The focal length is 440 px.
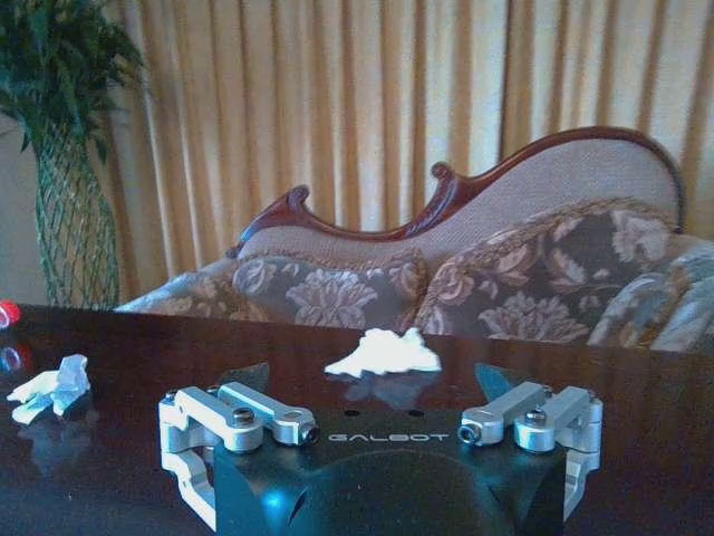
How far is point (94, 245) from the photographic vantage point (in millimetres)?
1952

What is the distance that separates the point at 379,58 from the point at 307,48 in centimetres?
36.7

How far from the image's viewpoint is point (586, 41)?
1890mm

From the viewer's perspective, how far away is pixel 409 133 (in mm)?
2125

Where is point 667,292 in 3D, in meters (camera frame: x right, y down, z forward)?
(0.741, 0.052, 1.015)

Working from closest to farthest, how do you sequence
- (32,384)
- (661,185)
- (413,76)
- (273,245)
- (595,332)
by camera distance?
(32,384) → (595,332) → (661,185) → (273,245) → (413,76)

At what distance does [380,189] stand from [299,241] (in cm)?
66.7

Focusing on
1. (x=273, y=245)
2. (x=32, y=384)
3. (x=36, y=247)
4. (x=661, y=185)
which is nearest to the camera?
(x=32, y=384)

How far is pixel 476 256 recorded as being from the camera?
1416mm

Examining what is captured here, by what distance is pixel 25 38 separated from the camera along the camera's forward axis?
162.3 cm

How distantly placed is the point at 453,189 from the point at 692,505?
4.763 feet

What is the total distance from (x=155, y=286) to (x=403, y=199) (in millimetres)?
1610

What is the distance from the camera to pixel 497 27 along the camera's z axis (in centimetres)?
189.1

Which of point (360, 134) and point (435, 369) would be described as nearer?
point (435, 369)

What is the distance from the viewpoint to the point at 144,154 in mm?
2489

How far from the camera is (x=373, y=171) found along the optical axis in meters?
2.211

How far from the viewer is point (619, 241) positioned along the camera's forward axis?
4.152 ft

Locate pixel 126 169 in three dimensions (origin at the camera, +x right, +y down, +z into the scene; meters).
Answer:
(-1.318, -0.589, 2.538)

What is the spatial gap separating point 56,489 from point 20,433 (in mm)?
99

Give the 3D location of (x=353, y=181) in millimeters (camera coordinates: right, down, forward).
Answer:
(6, -459, 2268)

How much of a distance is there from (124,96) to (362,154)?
137.6 cm

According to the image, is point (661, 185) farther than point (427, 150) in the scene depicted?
No
